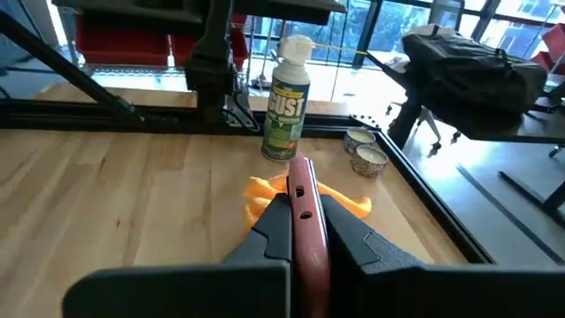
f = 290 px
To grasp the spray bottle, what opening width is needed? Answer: 6.1 cm.
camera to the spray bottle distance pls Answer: 44.5 cm.
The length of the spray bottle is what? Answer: 21.5 cm.
